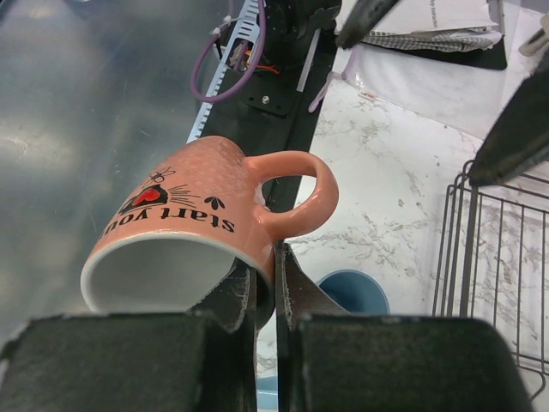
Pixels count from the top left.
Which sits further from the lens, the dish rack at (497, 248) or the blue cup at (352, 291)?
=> the dish rack
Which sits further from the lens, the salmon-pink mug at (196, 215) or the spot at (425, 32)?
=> the spot at (425, 32)
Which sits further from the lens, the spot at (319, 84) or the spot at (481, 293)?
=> the spot at (319, 84)
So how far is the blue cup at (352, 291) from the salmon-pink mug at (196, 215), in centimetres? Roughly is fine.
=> 30 cm
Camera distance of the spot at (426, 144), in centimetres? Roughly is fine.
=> 48 cm
